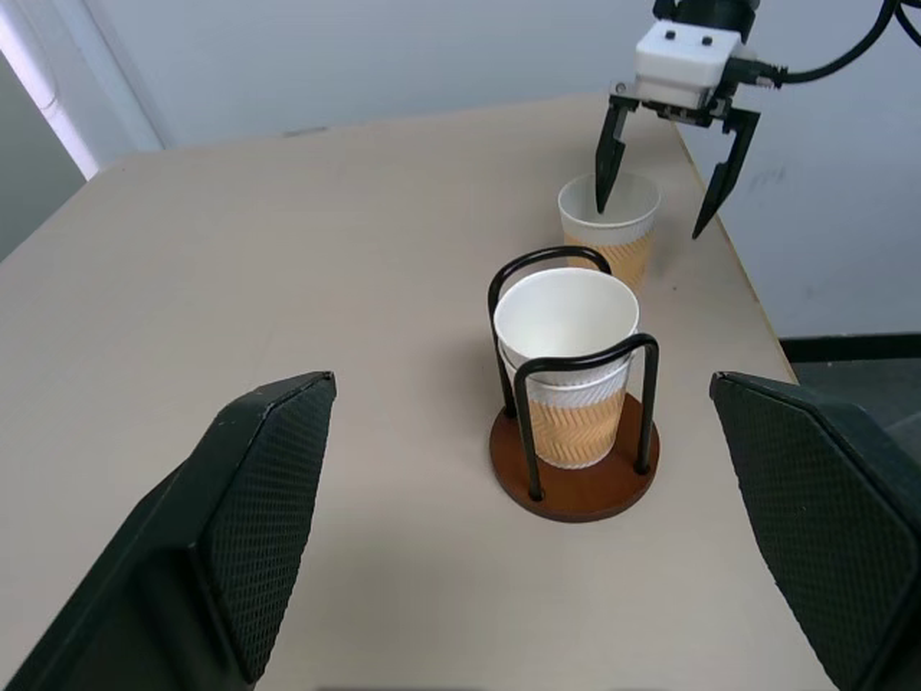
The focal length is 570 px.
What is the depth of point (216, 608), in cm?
6.2
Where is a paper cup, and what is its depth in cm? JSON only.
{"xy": [619, 231], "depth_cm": 37.9}
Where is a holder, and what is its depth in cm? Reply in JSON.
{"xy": [602, 490], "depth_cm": 31.4}
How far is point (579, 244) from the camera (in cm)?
39.7
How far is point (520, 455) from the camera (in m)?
0.336
